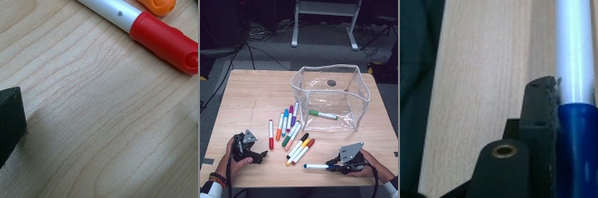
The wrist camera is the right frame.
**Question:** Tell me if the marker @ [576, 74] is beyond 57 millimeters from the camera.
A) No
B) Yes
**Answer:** B) Yes

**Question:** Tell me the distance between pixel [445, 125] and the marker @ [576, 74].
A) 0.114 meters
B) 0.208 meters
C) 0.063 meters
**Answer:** C) 0.063 meters

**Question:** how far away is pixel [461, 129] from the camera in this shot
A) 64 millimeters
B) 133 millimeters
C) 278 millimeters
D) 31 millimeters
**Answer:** B) 133 millimeters

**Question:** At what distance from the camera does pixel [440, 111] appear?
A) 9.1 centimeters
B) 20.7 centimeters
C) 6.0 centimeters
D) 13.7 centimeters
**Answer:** D) 13.7 centimeters

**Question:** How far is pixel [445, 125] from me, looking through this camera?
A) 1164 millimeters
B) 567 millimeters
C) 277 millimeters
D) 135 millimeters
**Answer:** D) 135 millimeters

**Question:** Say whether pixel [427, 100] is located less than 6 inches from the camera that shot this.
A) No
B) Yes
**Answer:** A) No

